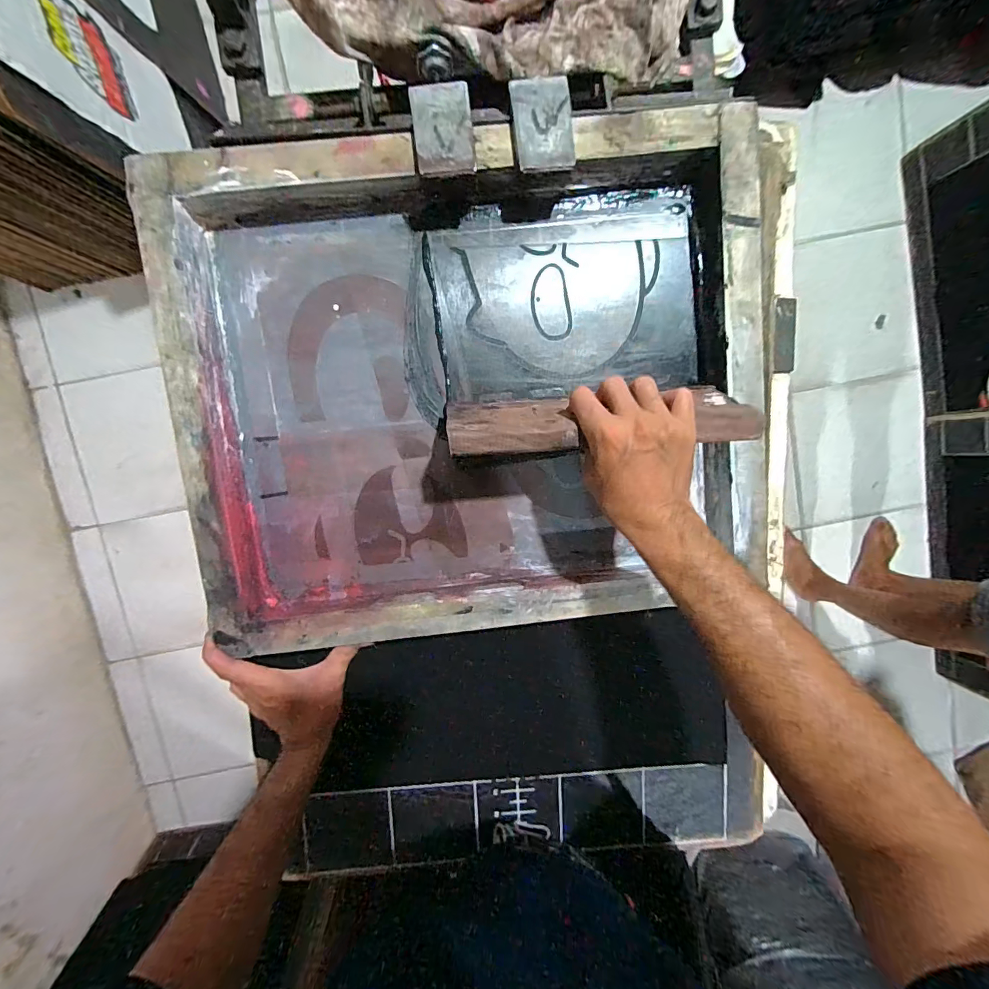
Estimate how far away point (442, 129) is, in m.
0.366
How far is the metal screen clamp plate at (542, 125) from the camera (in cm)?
37.6
